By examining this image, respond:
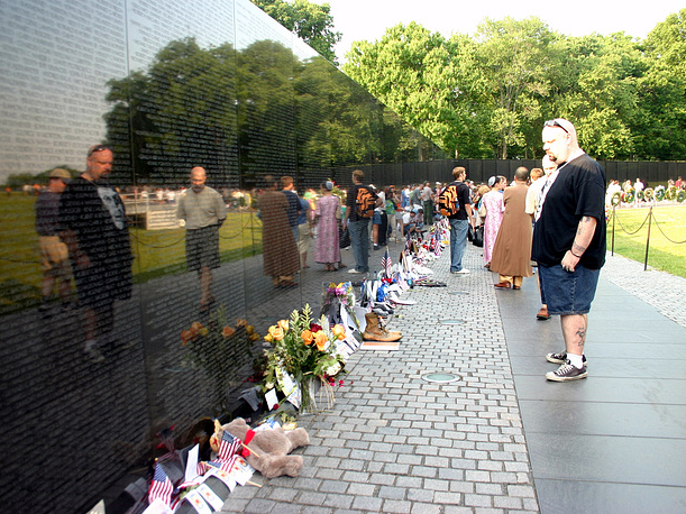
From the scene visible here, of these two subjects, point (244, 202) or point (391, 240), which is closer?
point (244, 202)

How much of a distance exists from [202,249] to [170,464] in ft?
4.69

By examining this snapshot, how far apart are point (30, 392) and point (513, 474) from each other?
9.07 ft

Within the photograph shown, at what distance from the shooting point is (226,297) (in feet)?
14.1

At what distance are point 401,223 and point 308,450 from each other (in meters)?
12.6

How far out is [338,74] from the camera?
825cm

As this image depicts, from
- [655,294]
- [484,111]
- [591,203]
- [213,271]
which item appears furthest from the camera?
[484,111]

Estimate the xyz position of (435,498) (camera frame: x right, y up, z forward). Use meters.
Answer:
(0.53, -1.40, 3.27)

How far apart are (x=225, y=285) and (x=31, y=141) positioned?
204cm

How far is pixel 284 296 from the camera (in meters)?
5.72

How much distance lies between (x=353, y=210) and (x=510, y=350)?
11.5 ft

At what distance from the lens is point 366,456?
3.85 meters

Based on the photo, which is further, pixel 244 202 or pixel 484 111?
pixel 484 111

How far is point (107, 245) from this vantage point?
115 inches

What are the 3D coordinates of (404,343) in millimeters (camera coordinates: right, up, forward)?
(739, -1043, 6773)

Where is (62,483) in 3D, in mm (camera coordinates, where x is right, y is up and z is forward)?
(-1257, -1013, 2518)

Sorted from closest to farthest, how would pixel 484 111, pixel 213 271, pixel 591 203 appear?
pixel 213 271
pixel 591 203
pixel 484 111

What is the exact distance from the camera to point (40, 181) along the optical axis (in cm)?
248

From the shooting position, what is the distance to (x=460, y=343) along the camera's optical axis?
6.69 meters

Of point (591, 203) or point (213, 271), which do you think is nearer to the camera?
point (213, 271)

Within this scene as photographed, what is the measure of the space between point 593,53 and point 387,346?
56.2 metres

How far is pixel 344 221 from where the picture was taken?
836cm

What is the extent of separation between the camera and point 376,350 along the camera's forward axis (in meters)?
6.58
